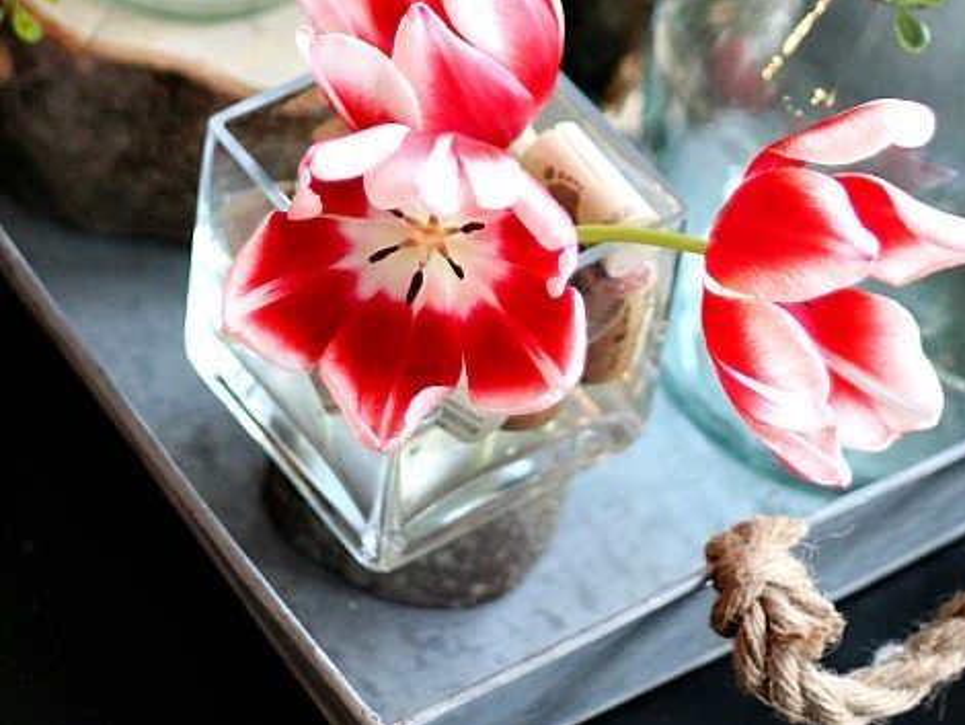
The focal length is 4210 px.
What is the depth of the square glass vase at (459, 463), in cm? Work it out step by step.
Endpoints: (312, 84), (312, 556)
Real size ~ 15.7 cm
Size in pixels = 556 - 84 = 472 px
Distance = focal length * real size / size in pixels = 4210 * 15.7 / 472 = 140.0 cm
